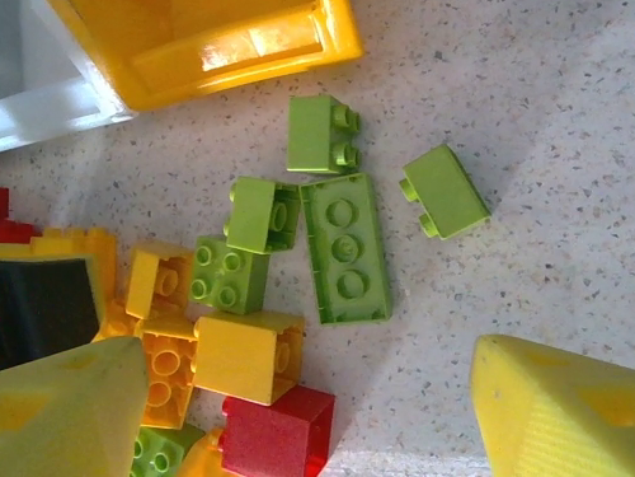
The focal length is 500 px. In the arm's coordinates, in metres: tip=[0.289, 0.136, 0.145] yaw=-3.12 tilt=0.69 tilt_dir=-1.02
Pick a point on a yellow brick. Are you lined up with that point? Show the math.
Yellow brick: pixel (249, 355)
Spot straight below the gripper: (425, 290)
Gap right in the image ≈ -0.070 m
Gap up in the image ≈ -0.027 m
Image right, in the arm's axes = (cos(yaw), sin(yaw)) = (cos(-3.12), sin(-3.12)) = (-1.000, -0.022)
Image up, in the arm's axes = (-sin(yaw), cos(yaw)) = (0.022, -1.000)
Move = gap right · image right + gap up · image up = -0.070 · (-1.000, -0.022) + (-0.027) · (0.022, -1.000) = (0.069, 0.029) m
New position = tip + move = (0.289, 0.136) + (0.069, 0.029) = (0.358, 0.165) m
Distance to move = √(0.069² + 0.029²) = 0.075 m
Lined up (within 0.02 m)? 0.075 ≥ 0.02, so no
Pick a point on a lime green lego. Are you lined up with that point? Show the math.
Lime green lego: pixel (438, 183)
Spot straight below the gripper: (425, 290)
Gap right in the image ≈ 0.012 m
Gap up in the image ≈ 0.043 m
Image right, in the arm's axes = (cos(yaw), sin(yaw)) = (cos(-3.12), sin(-3.12)) = (-1.000, -0.022)
Image up, in the arm's axes = (-sin(yaw), cos(yaw)) = (0.022, -1.000)
Move = gap right · image right + gap up · image up = 0.012 · (-1.000, -0.022) + 0.043 · (0.022, -1.000) = (-0.011, -0.043) m
New position = tip + move = (0.289, 0.136) + (-0.011, -0.043) = (0.278, 0.093) m
Distance to move = √((-0.011)² + (-0.043)²) = 0.044 m
Lined up (within 0.02 m)? 0.044 ≥ 0.02, so no
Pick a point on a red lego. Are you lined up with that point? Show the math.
Red lego: pixel (280, 439)
Spot straight below the gripper: (425, 290)
Gap right in the image ≈ -0.056 m
Gap up in the image ≈ -0.060 m
Image right, in the arm's axes = (cos(yaw), sin(yaw)) = (cos(-3.12), sin(-3.12)) = (-1.000, -0.022)
Image up, in the arm's axes = (-sin(yaw), cos(yaw)) = (0.022, -1.000)
Move = gap right · image right + gap up · image up = -0.056 · (-1.000, -0.022) + (-0.060) · (0.022, -1.000) = (0.055, 0.061) m
New position = tip + move = (0.289, 0.136) + (0.055, 0.061) = (0.344, 0.197) m
Distance to move = √(0.055² + 0.061²) = 0.082 m
Lined up (within 0.02 m)? 0.082 ≥ 0.02, so no
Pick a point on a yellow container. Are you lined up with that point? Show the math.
Yellow container: pixel (180, 15)
Spot straight below the gripper: (425, 290)
Gap right in the image ≈ -0.125 m
Gap up in the image ≈ 0.144 m
Image right, in the arm's axes = (cos(yaw), sin(yaw)) = (cos(-3.12), sin(-3.12)) = (-1.000, -0.022)
Image up, in the arm's axes = (-sin(yaw), cos(yaw)) = (0.022, -1.000)
Move = gap right · image right + gap up · image up = -0.125 · (-1.000, -0.022) + 0.144 · (0.022, -1.000) = (0.128, -0.141) m
New position = tip + move = (0.289, 0.136) + (0.128, -0.141) = (0.417, -0.005) m
Distance to move = √(0.128² + (-0.141)²) = 0.190 m
Lined up (within 0.02 m)? 0.190 ≥ 0.02, so no
